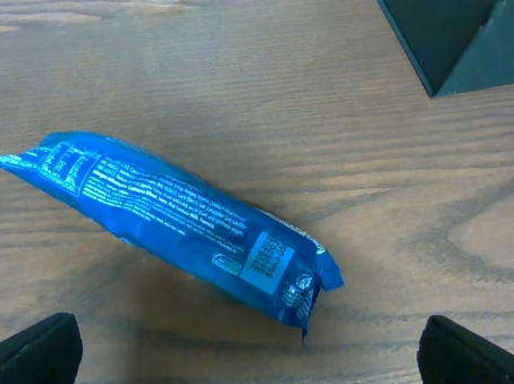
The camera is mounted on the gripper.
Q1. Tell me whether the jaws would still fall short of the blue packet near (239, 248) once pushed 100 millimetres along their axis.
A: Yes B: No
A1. B

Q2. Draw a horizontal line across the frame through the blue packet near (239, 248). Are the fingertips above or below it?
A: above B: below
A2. B

